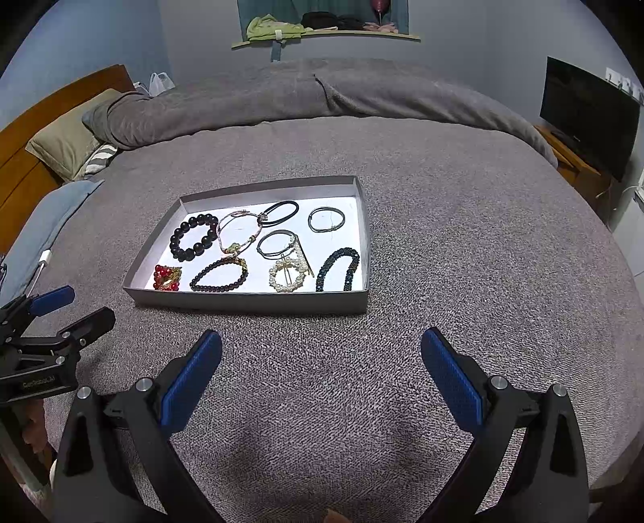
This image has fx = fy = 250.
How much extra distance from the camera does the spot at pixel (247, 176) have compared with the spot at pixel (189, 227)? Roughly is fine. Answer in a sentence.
The depth of the spot at pixel (247, 176) minus the depth of the spot at pixel (189, 227) comes out to 8 centimeters.
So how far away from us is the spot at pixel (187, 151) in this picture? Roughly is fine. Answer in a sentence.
The range from the camera to the spot at pixel (187, 151) is 58 centimeters.
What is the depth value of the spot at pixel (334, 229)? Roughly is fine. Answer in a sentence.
The spot at pixel (334, 229) has a depth from the camera of 30 centimeters.
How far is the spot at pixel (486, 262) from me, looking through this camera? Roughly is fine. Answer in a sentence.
The camera is separated from the spot at pixel (486, 262) by 24 centimeters.
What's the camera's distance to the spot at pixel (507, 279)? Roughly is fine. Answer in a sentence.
Measured from the camera, the spot at pixel (507, 279) is 22 centimeters away.
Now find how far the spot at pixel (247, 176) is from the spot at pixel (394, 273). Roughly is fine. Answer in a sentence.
The direct distance between the spot at pixel (394, 273) and the spot at pixel (247, 176) works out to 33 centimeters.
